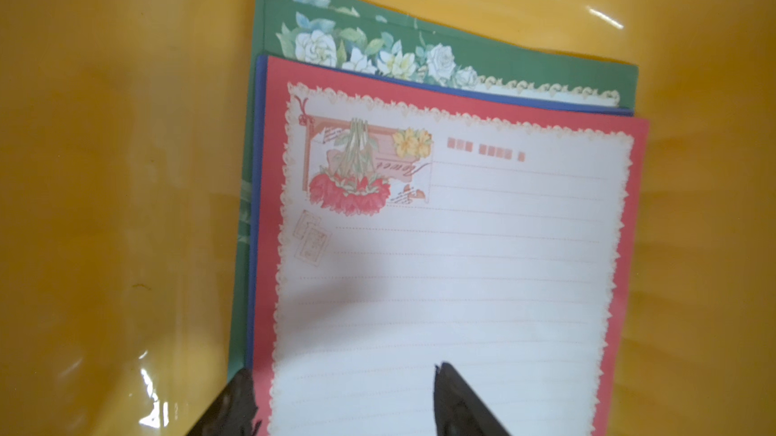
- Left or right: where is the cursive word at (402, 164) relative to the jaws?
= right
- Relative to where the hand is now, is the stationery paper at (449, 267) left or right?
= right
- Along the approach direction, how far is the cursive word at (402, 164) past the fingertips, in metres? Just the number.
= 0.050
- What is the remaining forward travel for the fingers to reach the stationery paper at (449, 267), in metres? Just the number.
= 0.039
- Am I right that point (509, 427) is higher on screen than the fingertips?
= no
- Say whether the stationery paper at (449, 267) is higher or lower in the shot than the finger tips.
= higher
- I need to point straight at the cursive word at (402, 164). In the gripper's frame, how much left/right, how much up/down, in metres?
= right 0.022; up 0.049
